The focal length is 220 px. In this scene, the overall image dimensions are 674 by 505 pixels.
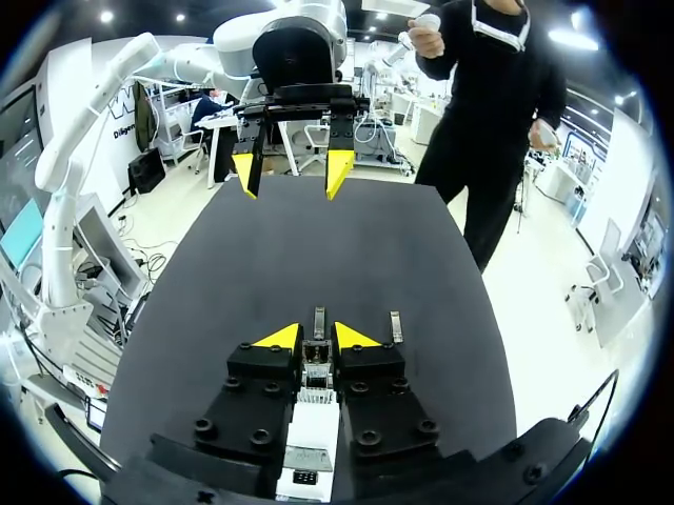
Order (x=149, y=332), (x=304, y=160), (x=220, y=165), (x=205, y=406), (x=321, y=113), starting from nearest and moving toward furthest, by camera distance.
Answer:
1. (x=321, y=113)
2. (x=205, y=406)
3. (x=149, y=332)
4. (x=220, y=165)
5. (x=304, y=160)

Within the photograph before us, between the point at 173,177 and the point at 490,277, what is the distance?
146.52 inches

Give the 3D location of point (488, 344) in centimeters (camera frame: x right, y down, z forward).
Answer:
(27.4, 16.6, 27.2)

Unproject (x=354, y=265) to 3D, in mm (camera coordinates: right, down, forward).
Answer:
(55, 37, 407)

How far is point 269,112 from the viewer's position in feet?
0.62

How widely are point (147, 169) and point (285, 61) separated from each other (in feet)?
10.64

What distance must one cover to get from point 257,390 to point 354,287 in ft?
1.04

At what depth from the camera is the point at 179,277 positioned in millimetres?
381

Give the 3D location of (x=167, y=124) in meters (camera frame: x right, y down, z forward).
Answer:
(-2.316, -1.795, 2.325)

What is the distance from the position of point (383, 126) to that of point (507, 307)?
2034mm

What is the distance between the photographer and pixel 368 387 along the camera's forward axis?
0.07 m

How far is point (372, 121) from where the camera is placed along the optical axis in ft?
6.78

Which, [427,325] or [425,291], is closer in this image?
[427,325]

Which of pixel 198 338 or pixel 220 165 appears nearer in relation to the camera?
pixel 198 338

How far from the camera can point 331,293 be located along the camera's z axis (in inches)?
14.40

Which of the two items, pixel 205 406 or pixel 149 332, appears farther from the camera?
pixel 149 332

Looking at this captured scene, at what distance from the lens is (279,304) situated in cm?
34.9

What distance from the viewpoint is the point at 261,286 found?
0.37m

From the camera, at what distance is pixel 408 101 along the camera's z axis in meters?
3.85

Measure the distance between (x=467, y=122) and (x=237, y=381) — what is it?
84.7 centimetres

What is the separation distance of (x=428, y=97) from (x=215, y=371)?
5325 millimetres

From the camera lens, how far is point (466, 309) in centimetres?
32.5

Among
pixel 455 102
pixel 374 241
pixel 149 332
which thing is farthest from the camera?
pixel 455 102
